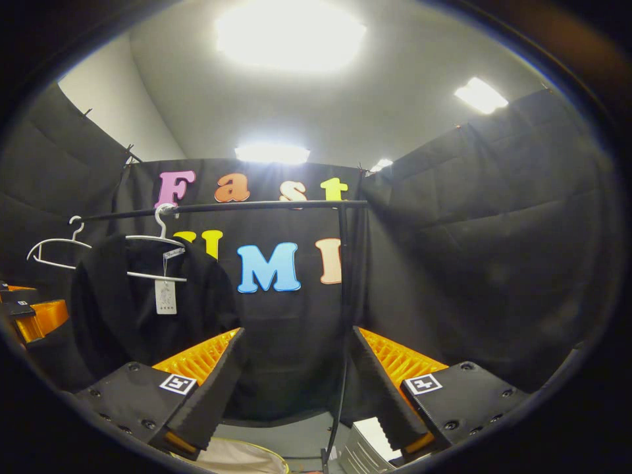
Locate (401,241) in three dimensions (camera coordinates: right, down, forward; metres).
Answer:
(0.459, 0.024, 1.057)

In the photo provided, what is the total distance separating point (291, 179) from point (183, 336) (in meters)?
1.241

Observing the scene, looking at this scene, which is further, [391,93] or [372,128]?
[372,128]

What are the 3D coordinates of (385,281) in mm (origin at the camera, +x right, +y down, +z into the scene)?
(378, 268, 1070)

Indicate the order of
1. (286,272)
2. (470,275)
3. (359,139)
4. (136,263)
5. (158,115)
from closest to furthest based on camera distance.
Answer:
(136,263), (470,275), (286,272), (158,115), (359,139)

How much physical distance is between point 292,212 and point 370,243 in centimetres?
52.4

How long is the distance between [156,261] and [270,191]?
1.007 meters

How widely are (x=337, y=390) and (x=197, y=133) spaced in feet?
11.879

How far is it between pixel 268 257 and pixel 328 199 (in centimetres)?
59.3

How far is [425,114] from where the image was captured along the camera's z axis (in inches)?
80.95

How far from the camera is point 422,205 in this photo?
3.124ft

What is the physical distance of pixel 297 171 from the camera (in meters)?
1.415

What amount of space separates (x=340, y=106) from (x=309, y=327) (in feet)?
8.587

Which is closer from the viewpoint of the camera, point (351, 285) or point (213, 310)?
point (213, 310)

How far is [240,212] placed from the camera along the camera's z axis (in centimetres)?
120.2

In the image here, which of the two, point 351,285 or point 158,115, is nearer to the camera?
point 351,285

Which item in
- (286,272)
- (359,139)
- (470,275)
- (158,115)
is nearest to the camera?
(470,275)

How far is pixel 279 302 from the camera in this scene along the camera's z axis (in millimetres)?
1069

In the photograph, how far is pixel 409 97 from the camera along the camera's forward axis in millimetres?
1814

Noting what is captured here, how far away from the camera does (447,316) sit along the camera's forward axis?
2.341ft

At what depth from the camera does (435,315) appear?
0.767m

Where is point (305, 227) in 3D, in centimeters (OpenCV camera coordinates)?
(-6.4, -6.5, 125.6)

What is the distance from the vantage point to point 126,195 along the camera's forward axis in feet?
3.217
